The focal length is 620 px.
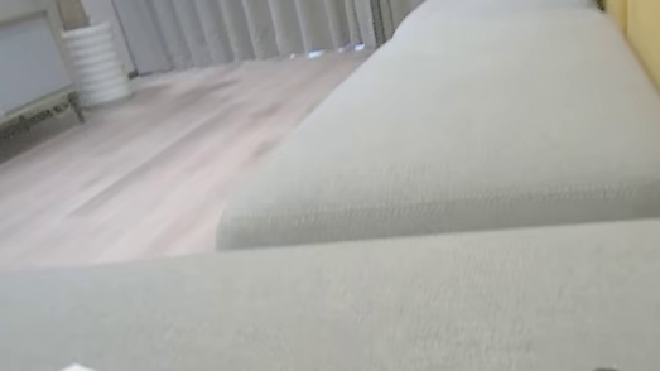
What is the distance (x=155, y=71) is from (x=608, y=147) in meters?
4.041

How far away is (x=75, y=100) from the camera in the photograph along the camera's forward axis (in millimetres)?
3392

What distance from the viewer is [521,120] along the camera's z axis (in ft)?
2.451

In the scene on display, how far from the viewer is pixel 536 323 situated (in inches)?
12.68

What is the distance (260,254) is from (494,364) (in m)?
0.271

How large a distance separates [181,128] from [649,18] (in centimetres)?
210.2

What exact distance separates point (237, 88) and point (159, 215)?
1647 mm

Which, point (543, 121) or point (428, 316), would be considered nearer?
point (428, 316)

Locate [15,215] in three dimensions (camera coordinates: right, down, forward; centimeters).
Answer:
(-96.2, 10.9, 217.2)

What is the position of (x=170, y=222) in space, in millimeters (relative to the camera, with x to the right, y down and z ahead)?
(-420, 109, 1809)

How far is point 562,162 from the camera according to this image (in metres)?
0.645

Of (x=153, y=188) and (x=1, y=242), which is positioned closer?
(x=1, y=242)

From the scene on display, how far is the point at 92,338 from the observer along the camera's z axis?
44.8 centimetres

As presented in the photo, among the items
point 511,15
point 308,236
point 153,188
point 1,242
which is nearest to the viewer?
point 308,236

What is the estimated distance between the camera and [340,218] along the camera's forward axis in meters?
0.696

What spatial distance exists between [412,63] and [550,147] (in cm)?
55.9

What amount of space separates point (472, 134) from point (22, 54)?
2.779 metres

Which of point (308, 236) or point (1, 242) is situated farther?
point (1, 242)

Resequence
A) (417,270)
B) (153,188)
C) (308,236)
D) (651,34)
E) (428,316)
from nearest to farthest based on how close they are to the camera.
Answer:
(428,316) < (417,270) < (308,236) < (651,34) < (153,188)

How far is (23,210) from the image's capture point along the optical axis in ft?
7.242

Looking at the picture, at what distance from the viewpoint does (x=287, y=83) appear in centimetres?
328.0

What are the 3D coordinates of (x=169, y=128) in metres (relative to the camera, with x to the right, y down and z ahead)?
(-0.648, -0.216, 2.894)

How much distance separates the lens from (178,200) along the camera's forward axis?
6.449 ft
